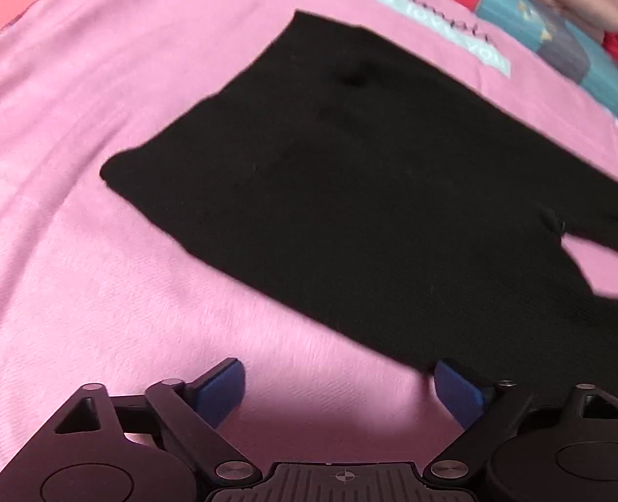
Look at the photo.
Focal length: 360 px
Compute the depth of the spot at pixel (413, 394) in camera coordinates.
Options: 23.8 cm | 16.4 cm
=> 16.4 cm
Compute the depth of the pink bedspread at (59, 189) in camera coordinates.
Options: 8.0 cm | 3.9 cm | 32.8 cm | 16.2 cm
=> 16.2 cm
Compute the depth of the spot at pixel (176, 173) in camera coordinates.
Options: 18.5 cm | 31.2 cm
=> 18.5 cm
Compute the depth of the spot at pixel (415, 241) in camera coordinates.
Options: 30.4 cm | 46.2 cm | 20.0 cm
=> 20.0 cm
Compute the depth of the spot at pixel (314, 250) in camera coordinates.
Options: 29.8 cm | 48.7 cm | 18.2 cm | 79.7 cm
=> 18.2 cm
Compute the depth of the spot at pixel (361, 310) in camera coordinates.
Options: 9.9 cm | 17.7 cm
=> 17.7 cm
